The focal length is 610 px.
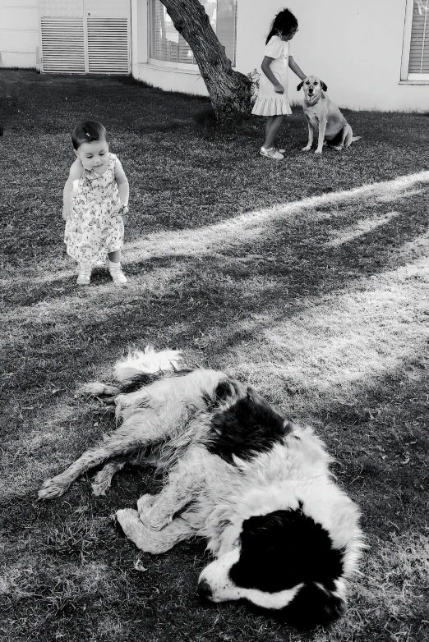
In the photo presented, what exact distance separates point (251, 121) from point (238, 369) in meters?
7.01

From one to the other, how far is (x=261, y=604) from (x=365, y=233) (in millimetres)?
4425

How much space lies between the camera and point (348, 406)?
11.1 ft

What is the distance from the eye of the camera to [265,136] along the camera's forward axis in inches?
369

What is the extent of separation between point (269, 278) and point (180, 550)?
111 inches

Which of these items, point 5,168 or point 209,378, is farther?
point 5,168

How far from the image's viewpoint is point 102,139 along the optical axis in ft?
13.9

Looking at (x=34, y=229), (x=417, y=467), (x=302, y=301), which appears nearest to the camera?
(x=417, y=467)

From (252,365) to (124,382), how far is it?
31.8 inches

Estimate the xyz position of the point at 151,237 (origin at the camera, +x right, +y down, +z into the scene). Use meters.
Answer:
(-0.59, -0.78, 5.75)

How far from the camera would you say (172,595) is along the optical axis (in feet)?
7.58

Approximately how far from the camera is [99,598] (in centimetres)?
227

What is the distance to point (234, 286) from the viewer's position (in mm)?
4816

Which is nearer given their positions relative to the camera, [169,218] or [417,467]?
[417,467]

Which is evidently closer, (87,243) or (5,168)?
(87,243)

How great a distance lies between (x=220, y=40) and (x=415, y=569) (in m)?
13.3

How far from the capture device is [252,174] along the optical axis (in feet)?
25.3

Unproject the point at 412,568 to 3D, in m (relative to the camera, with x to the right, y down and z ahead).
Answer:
(0.78, 0.98, 2.43)

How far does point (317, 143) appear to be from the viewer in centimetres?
920

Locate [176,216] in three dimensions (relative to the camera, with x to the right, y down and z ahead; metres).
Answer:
(-0.39, -1.08, 6.32)

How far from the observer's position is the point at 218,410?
2881 mm

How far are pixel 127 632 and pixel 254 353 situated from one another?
6.54 ft

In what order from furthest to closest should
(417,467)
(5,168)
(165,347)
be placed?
(5,168), (165,347), (417,467)
